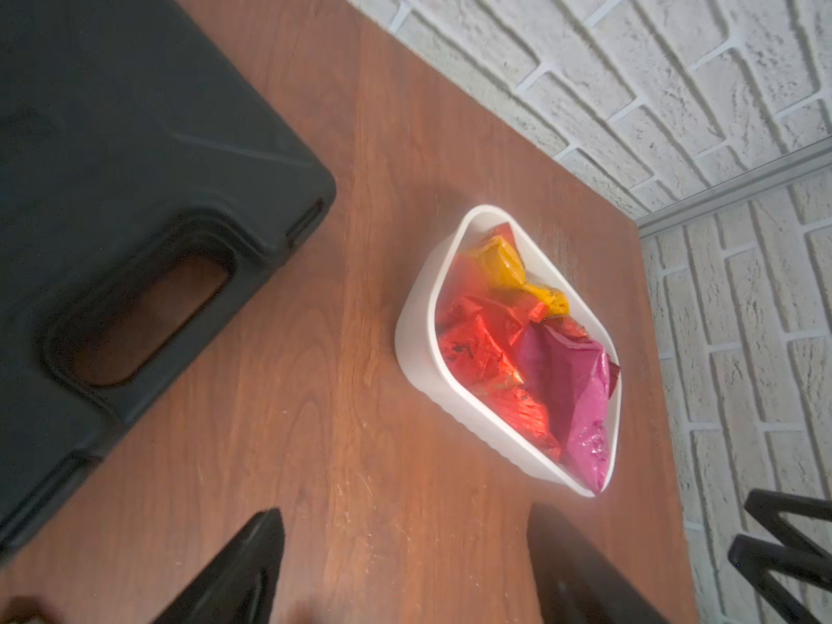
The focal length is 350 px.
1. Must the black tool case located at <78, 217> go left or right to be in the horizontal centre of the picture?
right
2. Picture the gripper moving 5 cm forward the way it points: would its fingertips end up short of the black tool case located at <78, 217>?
yes
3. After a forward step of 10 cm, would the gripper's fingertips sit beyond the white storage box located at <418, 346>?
no
